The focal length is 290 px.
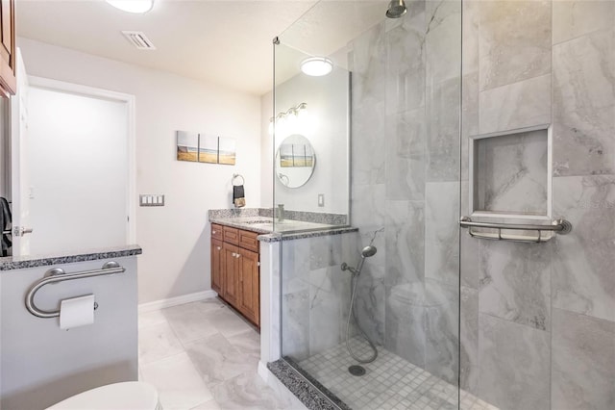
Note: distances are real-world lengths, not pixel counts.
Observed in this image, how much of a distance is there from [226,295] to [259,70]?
233 cm

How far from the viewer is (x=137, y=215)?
2.84 meters

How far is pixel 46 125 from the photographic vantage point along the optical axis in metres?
3.19

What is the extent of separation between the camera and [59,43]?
2.41 m

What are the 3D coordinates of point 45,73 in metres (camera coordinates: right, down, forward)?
(-2.20, -1.10, 2.40)

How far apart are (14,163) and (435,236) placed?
102 inches

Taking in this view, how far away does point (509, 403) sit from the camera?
146 centimetres

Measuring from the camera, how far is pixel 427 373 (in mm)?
1674

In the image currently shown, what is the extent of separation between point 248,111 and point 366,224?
89.3 inches

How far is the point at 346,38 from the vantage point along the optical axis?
7.14 ft

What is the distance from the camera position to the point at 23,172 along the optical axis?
1911 mm

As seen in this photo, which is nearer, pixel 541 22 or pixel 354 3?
pixel 541 22

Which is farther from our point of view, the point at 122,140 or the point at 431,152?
the point at 122,140

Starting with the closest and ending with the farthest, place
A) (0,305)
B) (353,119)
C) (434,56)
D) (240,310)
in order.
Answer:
(0,305) < (434,56) < (353,119) < (240,310)

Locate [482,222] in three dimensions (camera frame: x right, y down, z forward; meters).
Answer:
(0.93, 0.09, 1.51)

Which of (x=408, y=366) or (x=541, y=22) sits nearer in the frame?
(x=541, y=22)

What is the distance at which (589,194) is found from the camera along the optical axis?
4.01ft

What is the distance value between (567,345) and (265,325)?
1552 mm

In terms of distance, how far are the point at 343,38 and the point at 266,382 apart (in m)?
2.47

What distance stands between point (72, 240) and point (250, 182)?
2.19 meters

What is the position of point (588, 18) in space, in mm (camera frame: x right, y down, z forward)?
(1181, -781, 1199)

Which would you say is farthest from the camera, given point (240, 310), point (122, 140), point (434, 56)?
point (122, 140)

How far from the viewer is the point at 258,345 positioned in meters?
2.26
